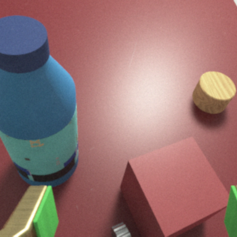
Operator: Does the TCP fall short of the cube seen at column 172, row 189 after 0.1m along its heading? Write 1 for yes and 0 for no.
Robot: 0
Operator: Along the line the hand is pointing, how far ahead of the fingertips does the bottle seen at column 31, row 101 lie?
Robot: Around 0.055m.
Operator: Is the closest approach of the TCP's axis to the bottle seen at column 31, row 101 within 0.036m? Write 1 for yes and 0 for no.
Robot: 0
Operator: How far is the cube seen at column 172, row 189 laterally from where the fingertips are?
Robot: Right 0.024m.
